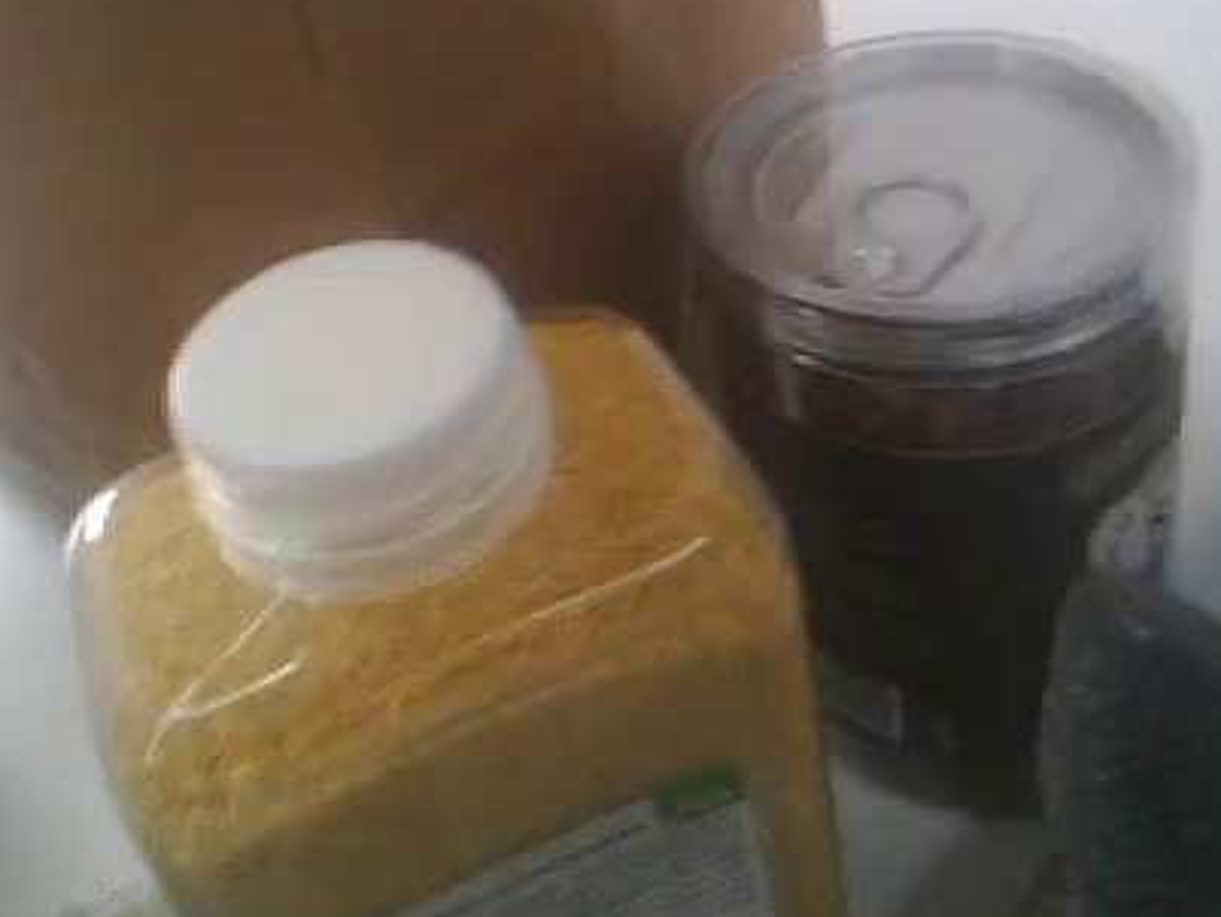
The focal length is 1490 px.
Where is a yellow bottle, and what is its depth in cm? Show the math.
Pixel: (444, 636)
Edges: (101, 720), (801, 614)
Size in pixels = √((801 − 101)² + (720 − 614)²) = 708 px
True size ≈ 8.1 cm
Distance from the camera = focal length × true size ÷ size in pixels = 1490 × 8.1 ÷ 708 = 17.0 cm
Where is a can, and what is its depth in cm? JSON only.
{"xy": [946, 220], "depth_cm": 22.6}
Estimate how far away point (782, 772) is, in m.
0.185
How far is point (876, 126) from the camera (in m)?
0.248
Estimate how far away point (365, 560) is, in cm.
15.6
